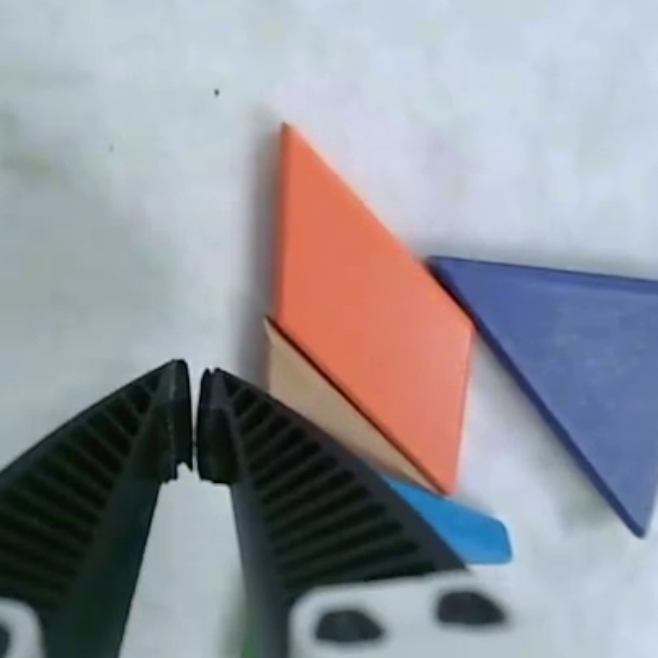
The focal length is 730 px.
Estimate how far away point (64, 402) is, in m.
0.144
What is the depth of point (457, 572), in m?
0.082
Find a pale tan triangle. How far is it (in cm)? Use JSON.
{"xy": [325, 391], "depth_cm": 13.3}
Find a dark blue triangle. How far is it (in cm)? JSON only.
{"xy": [583, 360], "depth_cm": 12.9}
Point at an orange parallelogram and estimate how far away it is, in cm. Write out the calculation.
Location: (361, 288)
Edge pixels: (310, 361), (417, 261)
Size in the image = sqrt((417 - 310)**2 + (361 - 261)**2) = 146 px
Real size ~ 2.6 cm
Depth = focal length * real size / size in the image = 730 * 2.6 / 146 = 13.0 cm
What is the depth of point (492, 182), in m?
0.128
